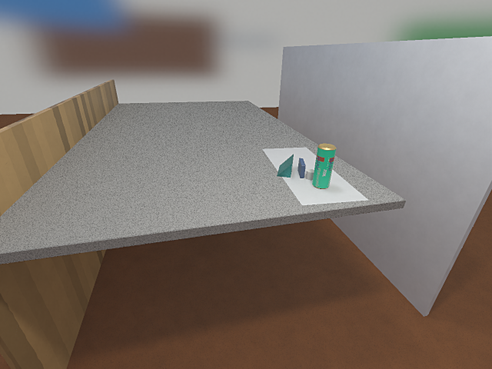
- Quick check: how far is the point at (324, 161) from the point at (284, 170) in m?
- 0.15 metres.
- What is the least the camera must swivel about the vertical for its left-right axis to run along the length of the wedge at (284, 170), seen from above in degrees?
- 77°.
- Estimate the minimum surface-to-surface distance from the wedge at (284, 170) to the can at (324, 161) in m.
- 0.08 metres.
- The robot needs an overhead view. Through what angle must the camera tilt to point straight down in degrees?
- 63°.
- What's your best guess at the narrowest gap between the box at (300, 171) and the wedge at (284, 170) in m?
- 0.02 metres.
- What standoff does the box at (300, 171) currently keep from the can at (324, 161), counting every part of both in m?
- 0.04 metres.
